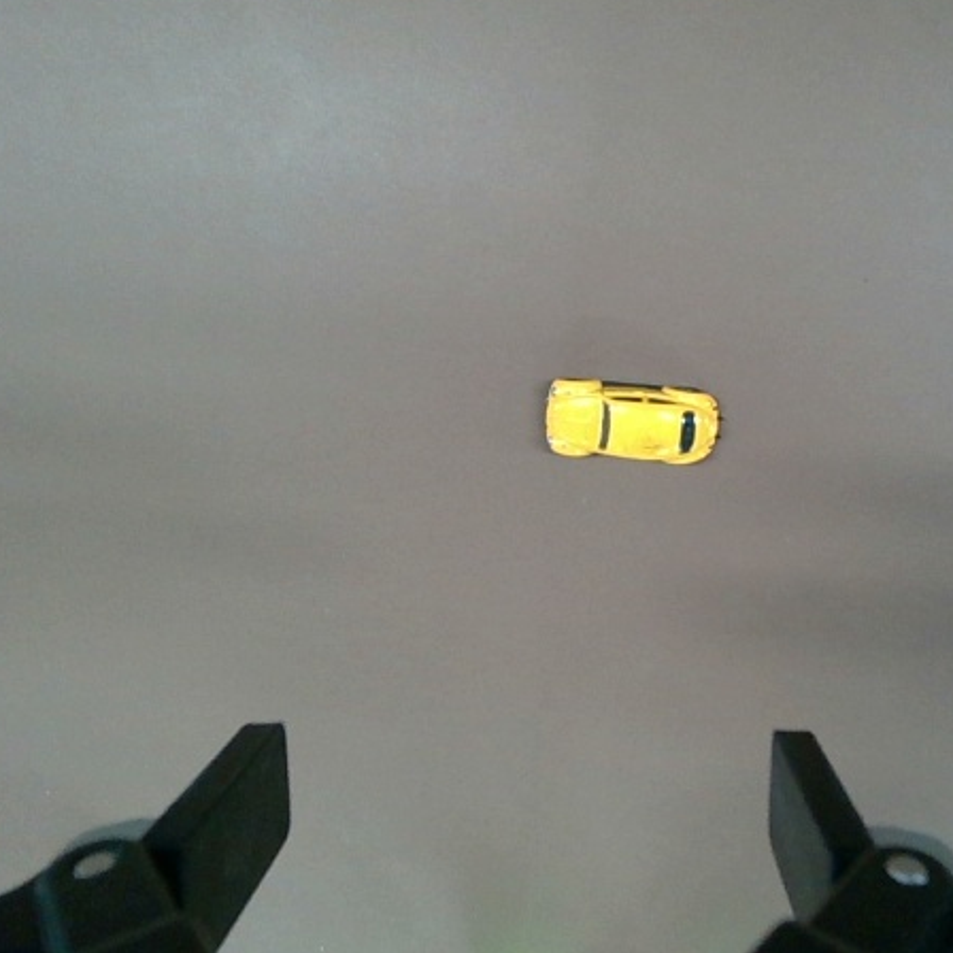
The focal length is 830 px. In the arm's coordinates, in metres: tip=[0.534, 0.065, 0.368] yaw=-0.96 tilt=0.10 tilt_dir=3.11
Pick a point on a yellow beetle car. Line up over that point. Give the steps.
Yellow beetle car: pixel (596, 418)
Spot straight below the gripper: (601, 435)
Error right in the image ≈ -0.003 m
Error up in the image ≈ 0.010 m
Image right, in the arm's axes = (cos(yaw), sin(yaw)) = (cos(-0.96), sin(-0.96)) = (0.574, -0.819)
Image up, in the arm's axes = (-sin(yaw), cos(yaw)) = (0.819, 0.574)
Move = error right * image right + error up * image up = -0.003 * (0.574, -0.819) + 0.010 * (0.819, 0.574) = (0.006, 0.008) m
Target = tip + move = (0.534, 0.065) + (0.006, 0.008) = (0.540, 0.073) m
Distance to move = sqrt(0.006^2 + 0.008^2) = 0.010 m
Lined up before moving (within 0.02 m)? 0.010 < 0.02, so yes
